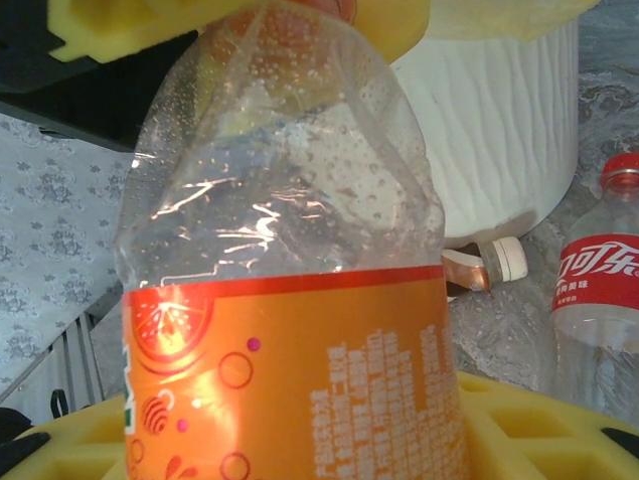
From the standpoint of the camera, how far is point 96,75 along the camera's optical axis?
9.2 centimetres

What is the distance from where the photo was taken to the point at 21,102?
7.5cm

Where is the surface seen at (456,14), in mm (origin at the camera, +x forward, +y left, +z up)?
(163, -57, 94)

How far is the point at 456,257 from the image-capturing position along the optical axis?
0.296 meters

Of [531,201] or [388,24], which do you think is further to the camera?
[531,201]

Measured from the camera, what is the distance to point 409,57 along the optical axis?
0.186 m

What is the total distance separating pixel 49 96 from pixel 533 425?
0.115m

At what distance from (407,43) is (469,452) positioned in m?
0.088

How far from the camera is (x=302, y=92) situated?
0.066 metres

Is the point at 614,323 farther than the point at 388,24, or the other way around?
the point at 614,323

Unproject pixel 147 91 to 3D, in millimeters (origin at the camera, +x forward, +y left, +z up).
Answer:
(103, 45, 39)

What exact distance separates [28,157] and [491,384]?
0.642 meters

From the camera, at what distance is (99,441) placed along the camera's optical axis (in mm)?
67

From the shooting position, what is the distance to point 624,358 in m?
0.236

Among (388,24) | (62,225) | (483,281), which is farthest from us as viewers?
(62,225)

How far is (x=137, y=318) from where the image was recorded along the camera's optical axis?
5.2cm

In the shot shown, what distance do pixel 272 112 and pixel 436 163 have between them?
19.9 centimetres

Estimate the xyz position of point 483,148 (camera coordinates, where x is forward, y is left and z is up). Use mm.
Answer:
(242, -101, 57)

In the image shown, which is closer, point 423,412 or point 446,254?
point 423,412

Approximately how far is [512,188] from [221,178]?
0.862 ft

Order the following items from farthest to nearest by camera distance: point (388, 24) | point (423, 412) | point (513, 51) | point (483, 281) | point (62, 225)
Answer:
point (62, 225) → point (483, 281) → point (513, 51) → point (388, 24) → point (423, 412)

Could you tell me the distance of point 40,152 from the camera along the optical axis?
0.537 metres

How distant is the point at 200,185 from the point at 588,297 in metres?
0.227
